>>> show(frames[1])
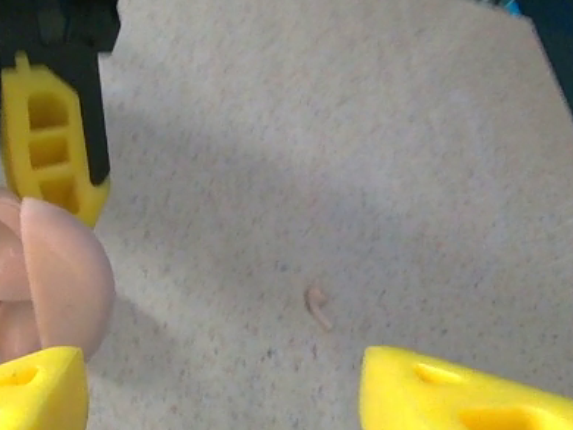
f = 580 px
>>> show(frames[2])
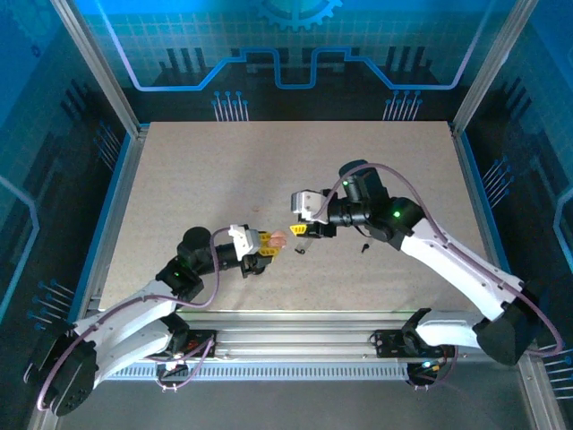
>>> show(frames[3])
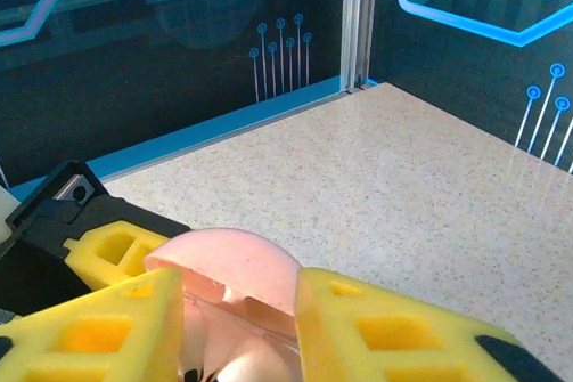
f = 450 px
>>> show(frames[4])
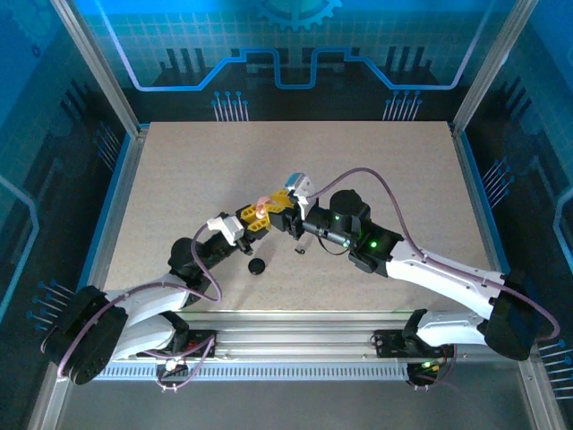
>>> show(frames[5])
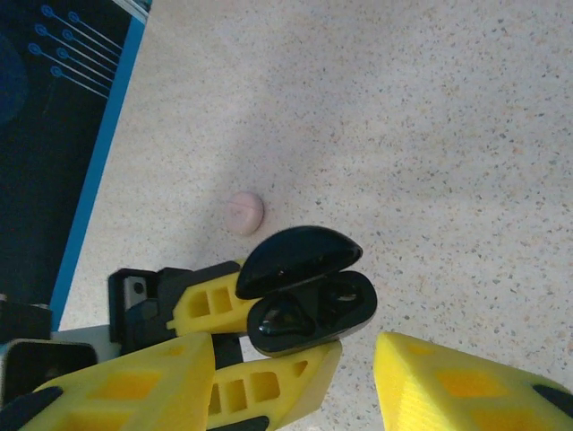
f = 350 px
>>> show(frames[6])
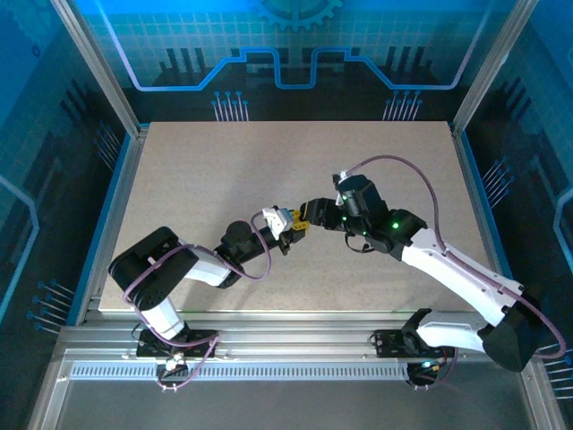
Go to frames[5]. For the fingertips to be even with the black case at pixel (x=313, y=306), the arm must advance 3.2 cm.
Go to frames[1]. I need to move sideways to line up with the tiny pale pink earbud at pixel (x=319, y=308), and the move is 7.3 cm to the right.
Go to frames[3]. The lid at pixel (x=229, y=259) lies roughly 0.9 cm from the fingertips.
